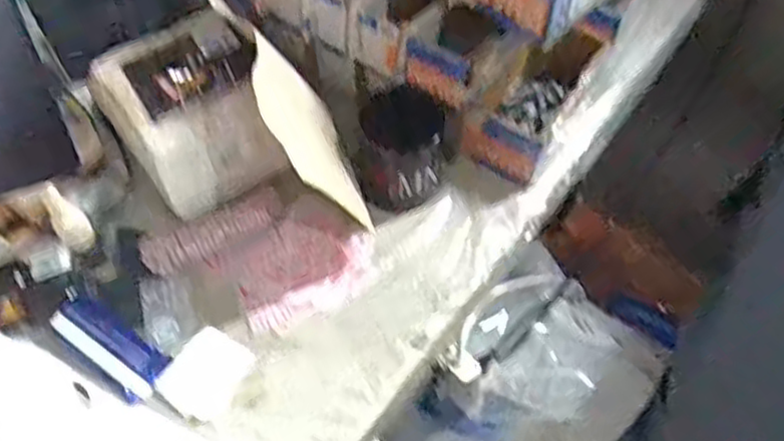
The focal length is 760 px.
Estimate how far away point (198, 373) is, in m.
0.65
